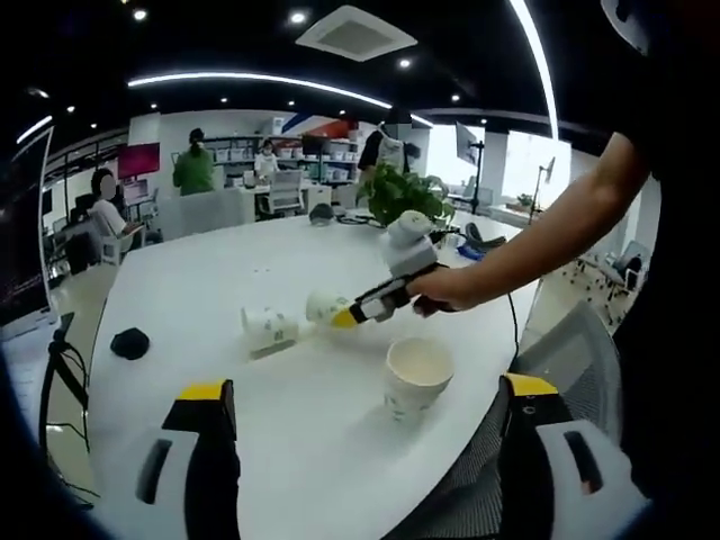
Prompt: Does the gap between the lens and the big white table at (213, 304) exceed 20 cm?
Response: Yes.

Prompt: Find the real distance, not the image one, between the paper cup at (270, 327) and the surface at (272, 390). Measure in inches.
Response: My estimate is 3.7 in.

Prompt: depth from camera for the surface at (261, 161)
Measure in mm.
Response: Around 3685 mm.

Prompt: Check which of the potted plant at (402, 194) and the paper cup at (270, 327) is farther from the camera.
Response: The more distant is the potted plant.

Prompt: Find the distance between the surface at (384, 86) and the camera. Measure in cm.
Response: It's 372.6 cm away.

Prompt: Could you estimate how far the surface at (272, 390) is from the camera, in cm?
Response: About 27.8 cm.

